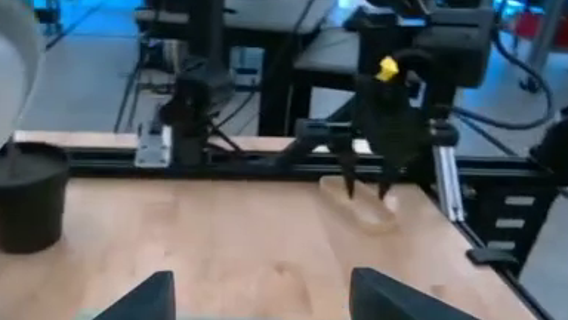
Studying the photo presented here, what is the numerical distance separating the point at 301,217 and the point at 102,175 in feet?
0.993

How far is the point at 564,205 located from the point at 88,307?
3.043 metres

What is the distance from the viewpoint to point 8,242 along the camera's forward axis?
1.606 ft

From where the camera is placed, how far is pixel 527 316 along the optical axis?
522 millimetres

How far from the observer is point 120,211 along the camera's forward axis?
2.020ft

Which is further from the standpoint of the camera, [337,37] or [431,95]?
[337,37]

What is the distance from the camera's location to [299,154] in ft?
2.527

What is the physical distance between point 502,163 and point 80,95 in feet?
10.567

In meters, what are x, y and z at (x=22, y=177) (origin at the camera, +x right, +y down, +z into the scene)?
(-0.285, 0.017, 0.489)

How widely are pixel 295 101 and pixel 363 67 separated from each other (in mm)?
687

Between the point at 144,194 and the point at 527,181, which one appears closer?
the point at 144,194

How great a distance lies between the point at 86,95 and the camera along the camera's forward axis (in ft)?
11.295

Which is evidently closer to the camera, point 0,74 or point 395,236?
point 0,74

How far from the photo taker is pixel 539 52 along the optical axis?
493.1 centimetres

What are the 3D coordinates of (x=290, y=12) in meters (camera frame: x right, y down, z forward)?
(0.011, -0.405, 1.379)

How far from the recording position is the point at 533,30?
5118mm

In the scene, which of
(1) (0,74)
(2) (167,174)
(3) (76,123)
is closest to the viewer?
(1) (0,74)

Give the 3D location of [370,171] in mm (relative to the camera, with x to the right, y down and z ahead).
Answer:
(133, 19, 785)

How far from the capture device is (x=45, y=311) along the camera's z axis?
42.9 cm

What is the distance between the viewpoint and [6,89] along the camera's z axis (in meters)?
0.252

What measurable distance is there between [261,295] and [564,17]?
5.293 metres

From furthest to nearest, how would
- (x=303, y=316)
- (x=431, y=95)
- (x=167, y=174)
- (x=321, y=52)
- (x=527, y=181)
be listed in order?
(x=321, y=52) > (x=527, y=181) > (x=167, y=174) > (x=431, y=95) > (x=303, y=316)

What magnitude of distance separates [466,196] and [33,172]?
0.655m
